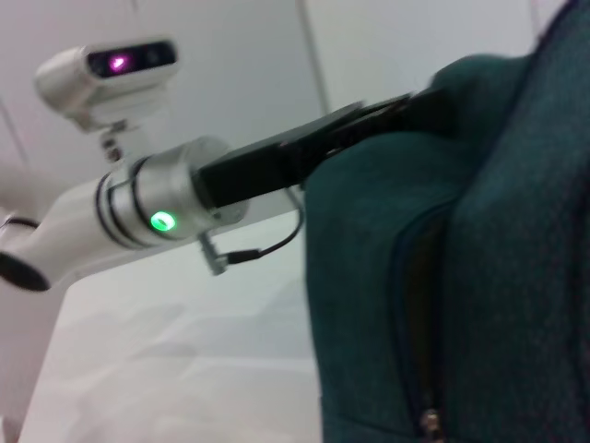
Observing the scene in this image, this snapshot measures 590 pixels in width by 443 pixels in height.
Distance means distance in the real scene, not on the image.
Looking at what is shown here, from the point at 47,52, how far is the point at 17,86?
0.339ft

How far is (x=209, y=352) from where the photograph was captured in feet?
1.56

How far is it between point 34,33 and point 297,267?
3.050 ft

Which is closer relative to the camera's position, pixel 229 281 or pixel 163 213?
pixel 163 213

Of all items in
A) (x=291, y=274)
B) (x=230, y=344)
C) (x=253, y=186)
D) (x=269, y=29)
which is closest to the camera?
(x=253, y=186)

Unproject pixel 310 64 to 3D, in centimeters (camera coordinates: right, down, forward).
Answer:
(2.2, -37.9, 132.7)

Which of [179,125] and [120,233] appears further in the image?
[179,125]

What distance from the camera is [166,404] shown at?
0.42 metres

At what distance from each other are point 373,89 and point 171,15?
0.49 m

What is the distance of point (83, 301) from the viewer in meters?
0.64

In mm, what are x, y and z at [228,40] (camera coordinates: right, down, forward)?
(-165, -417, 1272)

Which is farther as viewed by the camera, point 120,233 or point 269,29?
point 269,29

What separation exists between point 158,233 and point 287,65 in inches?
40.62

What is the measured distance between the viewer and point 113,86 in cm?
33.7

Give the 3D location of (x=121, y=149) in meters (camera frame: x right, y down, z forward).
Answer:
(-0.118, -0.049, 0.369)

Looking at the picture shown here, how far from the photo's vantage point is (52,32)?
1197mm

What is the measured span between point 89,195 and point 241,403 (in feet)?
0.59

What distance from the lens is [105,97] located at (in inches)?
13.41

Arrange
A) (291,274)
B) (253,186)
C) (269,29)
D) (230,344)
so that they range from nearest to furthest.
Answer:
(253,186)
(230,344)
(291,274)
(269,29)

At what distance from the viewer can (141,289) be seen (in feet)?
2.08

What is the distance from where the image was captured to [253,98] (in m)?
1.33

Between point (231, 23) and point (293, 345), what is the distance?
0.98 metres

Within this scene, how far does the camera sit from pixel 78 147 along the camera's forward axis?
51.71 inches
